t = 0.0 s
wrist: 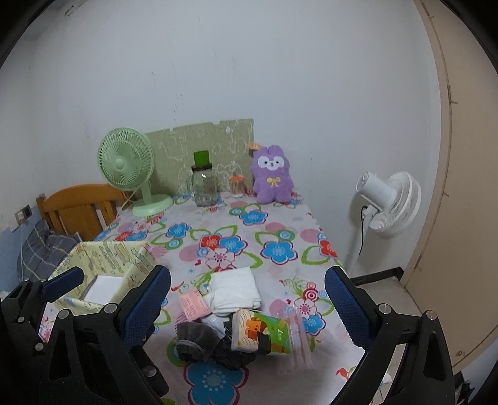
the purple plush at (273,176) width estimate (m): 0.130
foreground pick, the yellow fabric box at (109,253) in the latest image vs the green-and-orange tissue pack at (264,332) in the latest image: green-and-orange tissue pack
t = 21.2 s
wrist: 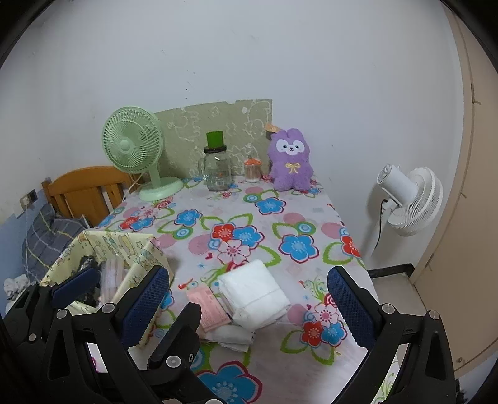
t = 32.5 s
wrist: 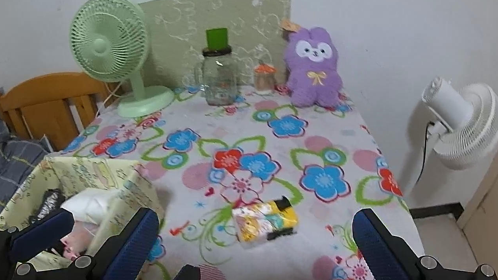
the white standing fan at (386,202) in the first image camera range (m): 0.595
